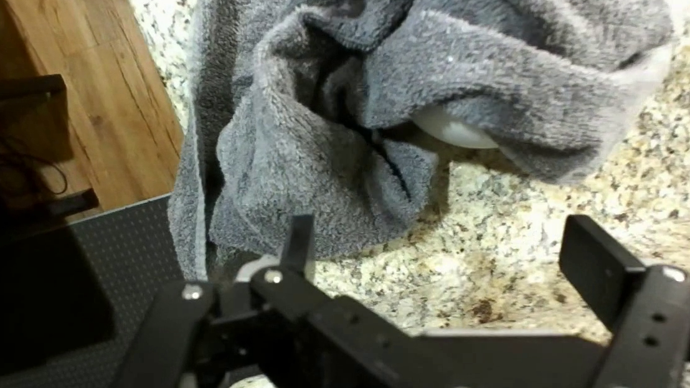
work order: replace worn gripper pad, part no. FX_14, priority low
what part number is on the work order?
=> FX_14
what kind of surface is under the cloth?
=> it's a speckled, granite-looking countertop.
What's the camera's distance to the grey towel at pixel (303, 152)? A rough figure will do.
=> Close to 26 centimetres.
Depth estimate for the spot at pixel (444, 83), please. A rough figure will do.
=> 19 centimetres or so.
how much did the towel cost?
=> can't tell from the photo
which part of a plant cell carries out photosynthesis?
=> the chloroplast
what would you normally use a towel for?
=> it's normally used for drying things or wiping up spills.
